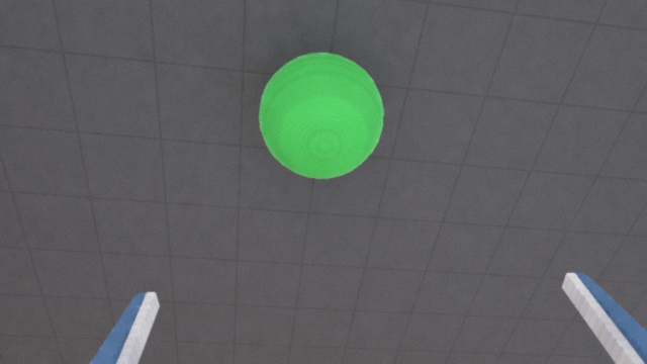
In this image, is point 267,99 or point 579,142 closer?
point 267,99

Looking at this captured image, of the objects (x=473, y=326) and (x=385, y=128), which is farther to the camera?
(x=473, y=326)

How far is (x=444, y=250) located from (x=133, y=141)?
0.200m

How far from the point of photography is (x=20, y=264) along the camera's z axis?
282 mm

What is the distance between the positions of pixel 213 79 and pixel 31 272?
182 millimetres

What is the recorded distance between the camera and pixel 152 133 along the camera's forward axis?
0.779ft

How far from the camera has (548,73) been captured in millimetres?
230

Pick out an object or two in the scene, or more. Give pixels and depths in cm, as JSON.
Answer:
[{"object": "ball", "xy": [320, 115], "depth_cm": 17.8}]

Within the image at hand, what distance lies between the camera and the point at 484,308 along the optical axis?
328 millimetres

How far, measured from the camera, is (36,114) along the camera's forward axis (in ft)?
0.748

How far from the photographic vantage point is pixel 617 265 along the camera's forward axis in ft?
1.018

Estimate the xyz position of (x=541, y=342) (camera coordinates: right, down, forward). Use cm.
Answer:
(17.3, 12.6, 35.3)

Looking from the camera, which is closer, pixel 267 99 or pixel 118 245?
pixel 267 99

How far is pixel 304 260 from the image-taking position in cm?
29.2

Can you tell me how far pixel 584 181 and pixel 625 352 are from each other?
0.212 m

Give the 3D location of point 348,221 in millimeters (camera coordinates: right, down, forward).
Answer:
(15, 25, 277)

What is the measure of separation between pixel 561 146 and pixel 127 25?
0.237 metres

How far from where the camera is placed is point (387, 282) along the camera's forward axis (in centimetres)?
30.8
